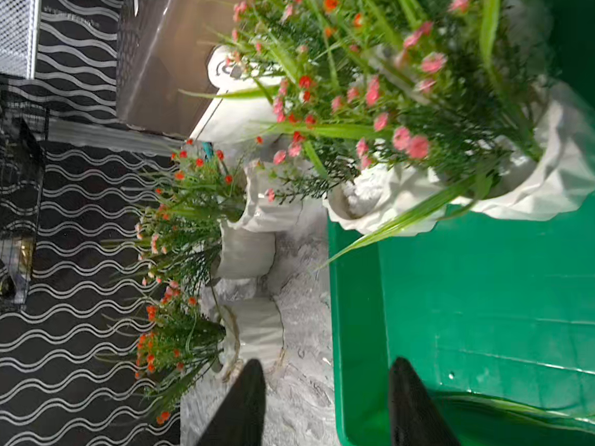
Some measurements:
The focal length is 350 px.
The forward distance from the fingertips along the gripper's axis to the green storage box located at <477, 298> is 151mm.
Your fingertips get to the potted gypsophila located at <401, 31> if you move the hand 35mm right, 72mm up and 133mm forward.
The lateral shift required before the jaws line up with the green storage box located at <477, 298> is 117mm right.
